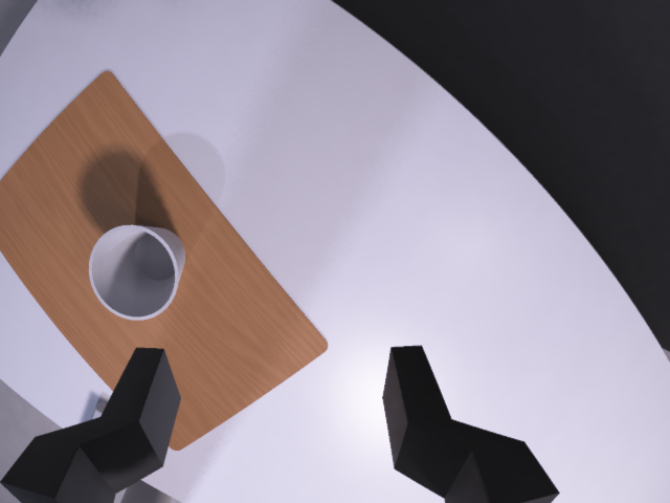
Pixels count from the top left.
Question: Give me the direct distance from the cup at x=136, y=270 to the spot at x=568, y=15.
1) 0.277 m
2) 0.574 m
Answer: 2

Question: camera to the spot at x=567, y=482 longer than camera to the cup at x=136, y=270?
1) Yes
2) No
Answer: 1

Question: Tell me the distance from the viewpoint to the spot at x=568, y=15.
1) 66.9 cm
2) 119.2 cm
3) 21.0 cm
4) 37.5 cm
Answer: 4

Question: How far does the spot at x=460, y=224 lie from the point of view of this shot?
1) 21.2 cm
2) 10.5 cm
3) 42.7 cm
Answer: 3

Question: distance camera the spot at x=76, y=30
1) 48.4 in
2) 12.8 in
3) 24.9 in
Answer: 2

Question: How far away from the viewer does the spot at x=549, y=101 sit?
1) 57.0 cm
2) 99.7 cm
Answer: 1

